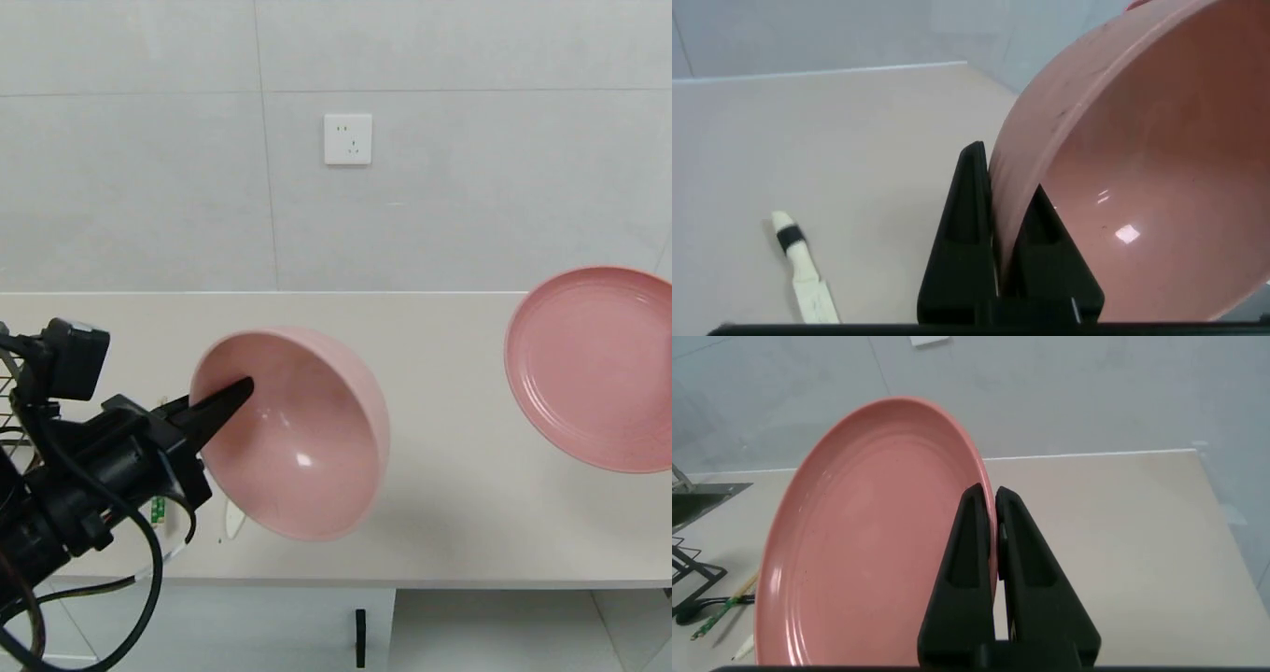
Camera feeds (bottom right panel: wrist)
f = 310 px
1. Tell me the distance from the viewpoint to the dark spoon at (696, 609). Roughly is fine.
20 in.
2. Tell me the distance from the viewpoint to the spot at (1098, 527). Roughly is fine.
18 in.
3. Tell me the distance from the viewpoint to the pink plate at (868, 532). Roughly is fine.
7 in.
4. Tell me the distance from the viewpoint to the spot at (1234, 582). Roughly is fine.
13 in.
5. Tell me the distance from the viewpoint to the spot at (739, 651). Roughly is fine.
17 in.
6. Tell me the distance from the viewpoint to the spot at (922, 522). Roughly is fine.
6 in.
